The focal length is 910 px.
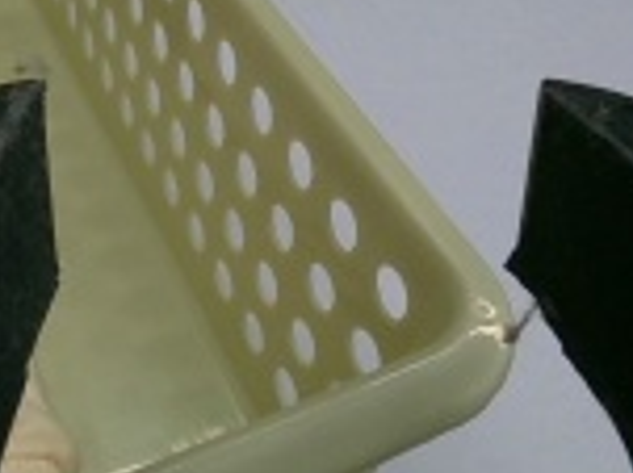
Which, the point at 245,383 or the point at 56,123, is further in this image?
the point at 56,123

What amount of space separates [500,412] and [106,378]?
91 millimetres

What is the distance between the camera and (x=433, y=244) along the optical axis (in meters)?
0.134

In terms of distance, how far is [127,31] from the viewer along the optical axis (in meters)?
0.217

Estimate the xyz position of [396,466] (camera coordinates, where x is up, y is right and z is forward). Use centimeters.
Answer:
(-5.0, 1.7, 20.0)

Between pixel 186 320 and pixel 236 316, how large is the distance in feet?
0.075

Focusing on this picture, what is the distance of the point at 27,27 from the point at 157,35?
102 millimetres

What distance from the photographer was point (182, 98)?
19.6cm

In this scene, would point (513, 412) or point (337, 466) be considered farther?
point (513, 412)

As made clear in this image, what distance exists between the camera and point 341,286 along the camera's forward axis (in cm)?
15.7

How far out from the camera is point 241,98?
0.171 meters

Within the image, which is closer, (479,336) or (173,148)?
(479,336)

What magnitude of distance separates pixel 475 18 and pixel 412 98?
0.184 feet

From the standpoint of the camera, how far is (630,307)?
0.306 feet

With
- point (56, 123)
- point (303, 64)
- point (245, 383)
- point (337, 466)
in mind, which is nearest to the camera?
point (337, 466)

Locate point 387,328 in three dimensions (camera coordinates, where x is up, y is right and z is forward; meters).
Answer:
(-0.015, 0.011, 0.146)

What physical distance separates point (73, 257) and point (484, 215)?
0.114 m

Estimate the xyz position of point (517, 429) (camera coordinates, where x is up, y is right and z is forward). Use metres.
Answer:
(-0.044, 0.046, 0.214)

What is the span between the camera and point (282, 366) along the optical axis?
0.183 m

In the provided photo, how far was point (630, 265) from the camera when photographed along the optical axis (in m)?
0.093

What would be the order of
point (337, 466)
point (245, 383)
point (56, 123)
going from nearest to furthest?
point (337, 466) < point (245, 383) < point (56, 123)

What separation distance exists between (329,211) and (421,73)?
6.23 inches

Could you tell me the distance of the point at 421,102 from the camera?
0.292 metres
